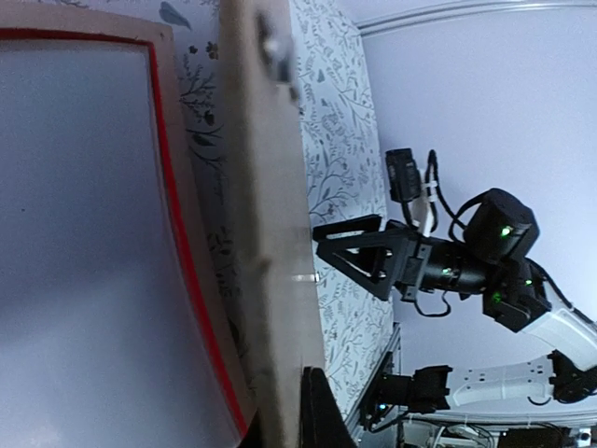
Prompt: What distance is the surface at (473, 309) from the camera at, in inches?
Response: 25.2 in

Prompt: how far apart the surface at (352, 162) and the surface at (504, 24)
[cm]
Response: 52.1 cm

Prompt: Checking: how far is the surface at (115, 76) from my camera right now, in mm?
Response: 151 mm

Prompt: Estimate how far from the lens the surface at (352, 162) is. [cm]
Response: 48.8 cm

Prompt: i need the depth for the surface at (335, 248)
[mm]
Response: 289 mm

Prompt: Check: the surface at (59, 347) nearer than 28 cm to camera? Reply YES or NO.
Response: YES

